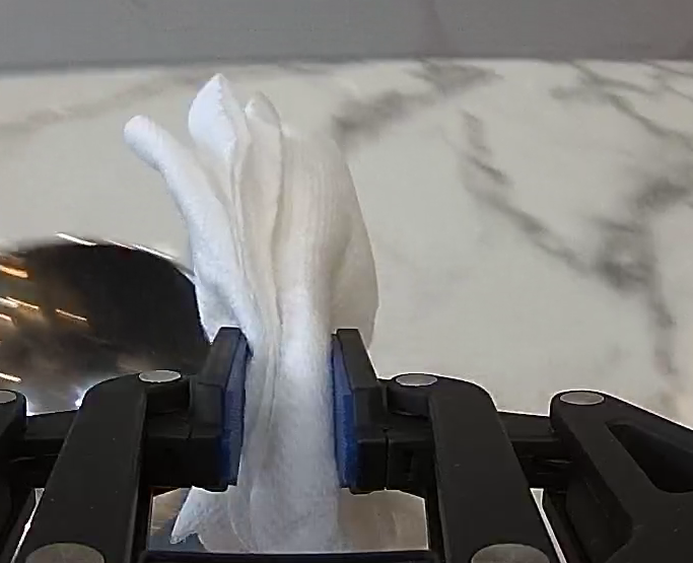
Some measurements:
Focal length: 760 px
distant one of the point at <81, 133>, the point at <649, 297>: point at <81, 133>
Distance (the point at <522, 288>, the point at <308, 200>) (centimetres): 21
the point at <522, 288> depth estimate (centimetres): 33
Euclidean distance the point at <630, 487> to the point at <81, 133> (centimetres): 43
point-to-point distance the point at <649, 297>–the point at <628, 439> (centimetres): 26
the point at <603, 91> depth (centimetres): 48
